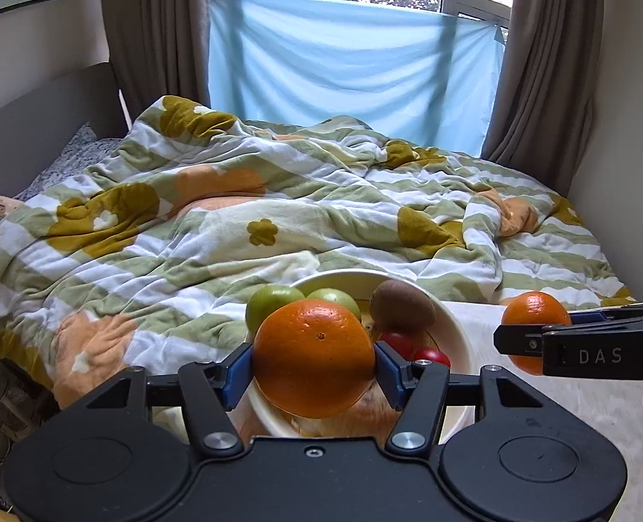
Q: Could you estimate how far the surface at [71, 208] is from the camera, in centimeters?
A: The distance from the camera to the surface at [71, 208] is 60.9 cm.
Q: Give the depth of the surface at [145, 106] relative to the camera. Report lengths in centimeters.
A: The camera is separated from the surface at [145, 106] by 113.4 cm.
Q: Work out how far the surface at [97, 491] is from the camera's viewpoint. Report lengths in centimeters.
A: The surface at [97, 491] appears at a camera distance of 3.5 cm.
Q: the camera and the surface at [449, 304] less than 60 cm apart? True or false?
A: True
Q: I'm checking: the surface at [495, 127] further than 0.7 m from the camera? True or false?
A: True
